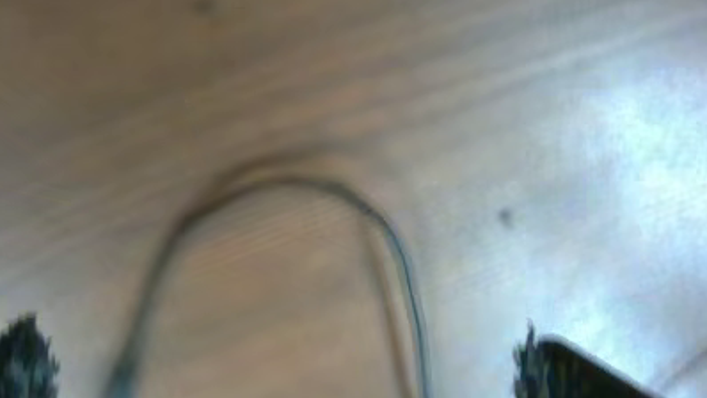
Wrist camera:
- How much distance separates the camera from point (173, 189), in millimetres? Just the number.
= 185
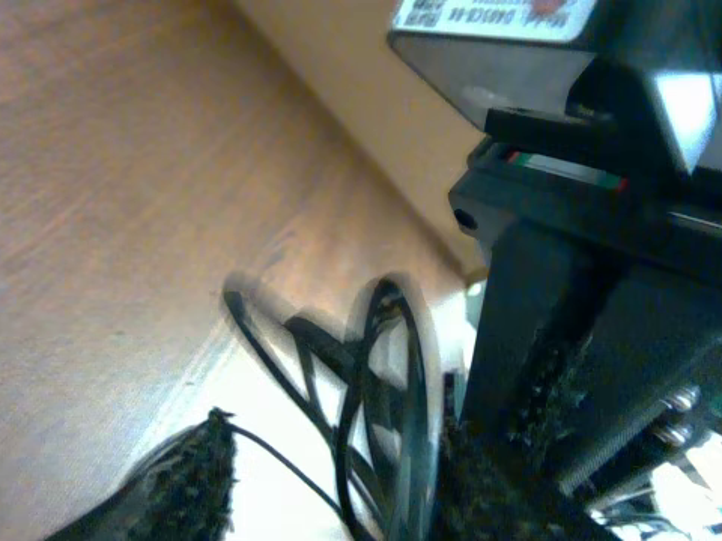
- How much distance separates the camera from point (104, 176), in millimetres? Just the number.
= 422
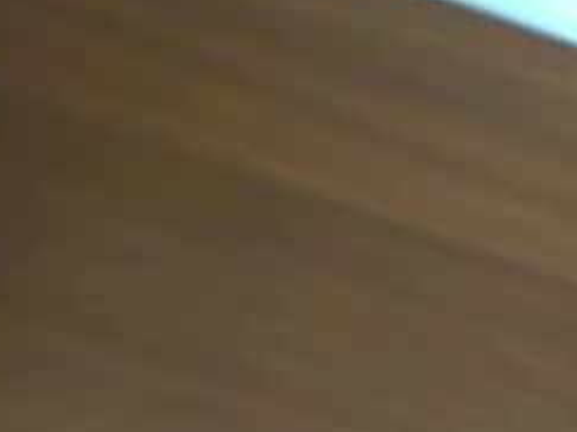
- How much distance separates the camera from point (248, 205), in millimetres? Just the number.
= 449
